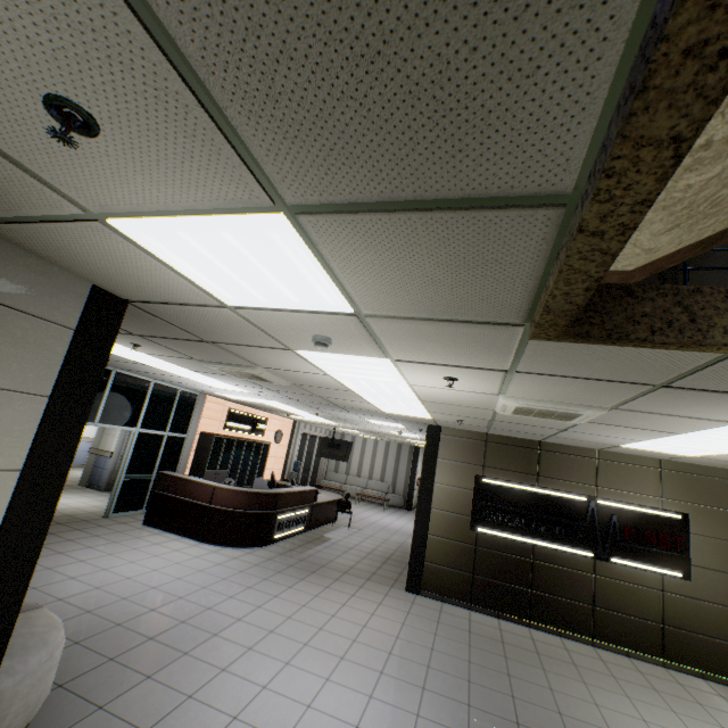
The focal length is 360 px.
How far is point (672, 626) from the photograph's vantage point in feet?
19.5

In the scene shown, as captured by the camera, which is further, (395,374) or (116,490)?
(116,490)

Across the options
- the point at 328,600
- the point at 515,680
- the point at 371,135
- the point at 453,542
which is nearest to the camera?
the point at 371,135

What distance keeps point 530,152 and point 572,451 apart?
24.3 feet

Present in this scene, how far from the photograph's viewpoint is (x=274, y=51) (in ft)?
2.70

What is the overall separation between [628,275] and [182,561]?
7749mm

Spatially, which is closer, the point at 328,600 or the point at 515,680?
the point at 515,680

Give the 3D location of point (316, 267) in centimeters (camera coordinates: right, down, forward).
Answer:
(-23, -48, 180)

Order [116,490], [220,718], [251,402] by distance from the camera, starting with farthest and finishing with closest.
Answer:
1. [251,402]
2. [116,490]
3. [220,718]

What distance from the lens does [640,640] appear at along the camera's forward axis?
6016mm

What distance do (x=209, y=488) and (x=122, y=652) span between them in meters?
4.34

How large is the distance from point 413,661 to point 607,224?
557 cm

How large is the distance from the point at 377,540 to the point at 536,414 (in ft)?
27.1

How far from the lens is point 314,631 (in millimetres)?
4961

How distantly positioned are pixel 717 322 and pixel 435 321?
131cm

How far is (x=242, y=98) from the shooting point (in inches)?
37.5

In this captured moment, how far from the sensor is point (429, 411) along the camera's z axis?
6.05m

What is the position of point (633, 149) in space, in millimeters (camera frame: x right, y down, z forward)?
(595, -474, 805)

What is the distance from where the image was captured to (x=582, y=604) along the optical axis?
6.35m

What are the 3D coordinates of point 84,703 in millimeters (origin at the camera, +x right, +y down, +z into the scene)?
(-2375, 2888, 3096)

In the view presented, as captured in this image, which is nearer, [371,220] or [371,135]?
[371,135]

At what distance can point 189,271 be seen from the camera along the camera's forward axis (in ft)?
6.95

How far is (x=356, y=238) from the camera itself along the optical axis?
1.49 m
